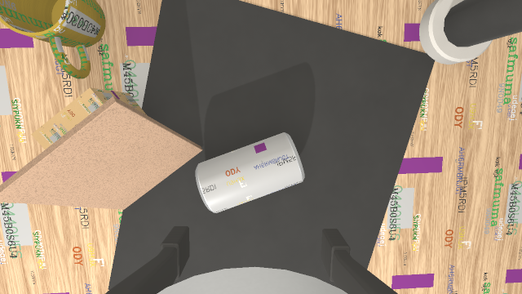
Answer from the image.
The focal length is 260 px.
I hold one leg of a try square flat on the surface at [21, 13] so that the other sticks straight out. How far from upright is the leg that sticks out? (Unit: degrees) 88
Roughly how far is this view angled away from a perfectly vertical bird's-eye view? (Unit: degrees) 8
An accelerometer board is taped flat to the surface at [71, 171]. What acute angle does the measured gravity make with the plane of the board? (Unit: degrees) 30
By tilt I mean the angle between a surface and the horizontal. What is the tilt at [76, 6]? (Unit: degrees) 89
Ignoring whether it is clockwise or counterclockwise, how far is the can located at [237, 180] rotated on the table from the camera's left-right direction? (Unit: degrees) 20
